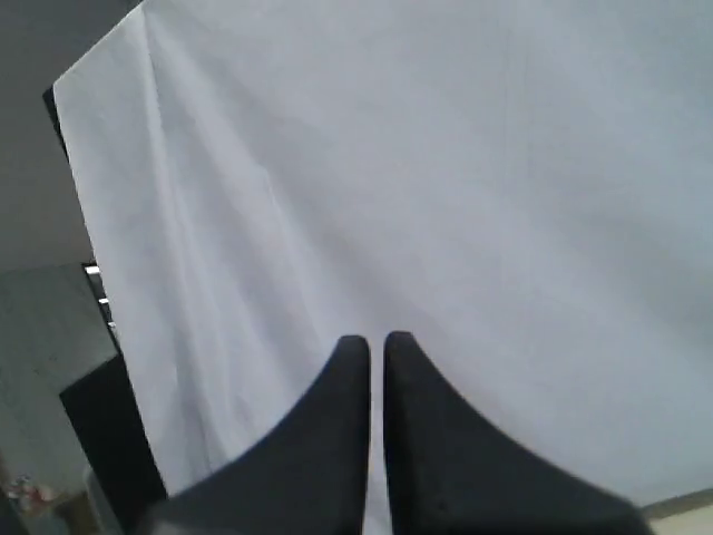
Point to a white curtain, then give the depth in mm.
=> (446, 166), 704 mm
